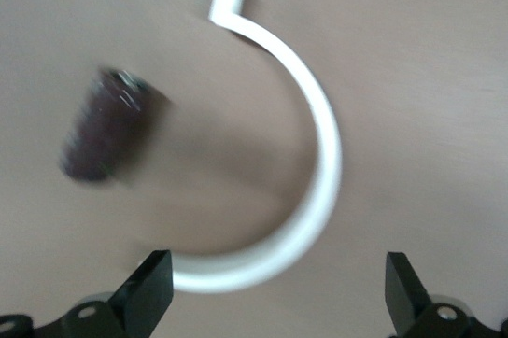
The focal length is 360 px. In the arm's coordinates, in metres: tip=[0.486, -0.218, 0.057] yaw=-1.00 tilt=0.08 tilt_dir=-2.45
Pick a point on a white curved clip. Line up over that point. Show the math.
White curved clip: pixel (244, 268)
Spot straight below the gripper: (284, 215)
Offset right in the image ≈ -0.026 m
Offset up in the image ≈ -0.029 m
Image right, in the arm's axes = (cos(yaw), sin(yaw)) = (cos(-1.00), sin(-1.00)) = (0.540, -0.841)
Image up, in the arm's axes = (-sin(yaw), cos(yaw)) = (0.841, 0.540)
Move = offset right × image right + offset up × image up = -0.026 × (0.540, -0.841) + (-0.029) × (0.841, 0.540) = (-0.038, 0.006) m
Goal = tip + move = (0.486, -0.218) + (-0.038, 0.006) = (0.448, -0.212) m
Distance to move = √((-0.038)² + 0.006²) = 0.038 m
Lined up before the move (within 0.02 m)? 0.038 ≥ 0.02, so no
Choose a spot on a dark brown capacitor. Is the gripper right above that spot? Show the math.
Dark brown capacitor: pixel (115, 111)
Spot straight below the gripper: (284, 215)
Offset right in the image ≈ -0.085 m
Offset up in the image ≈ 0.071 m
Image right, in the arm's axes = (cos(yaw), sin(yaw)) = (cos(-1.00), sin(-1.00)) = (0.540, -0.841)
Image up, in the arm's axes = (-sin(yaw), cos(yaw)) = (0.841, 0.540)
Move = offset right × image right + offset up × image up = -0.085 × (0.540, -0.841) + 0.071 × (0.841, 0.540) = (0.014, 0.110) m
Goal = tip + move = (0.486, -0.218) + (0.014, 0.110) = (0.500, -0.108) m
Distance to move = √(0.014² + 0.110²) = 0.111 m
Lined up (within 0.02 m)? 0.111 ≥ 0.02, so no
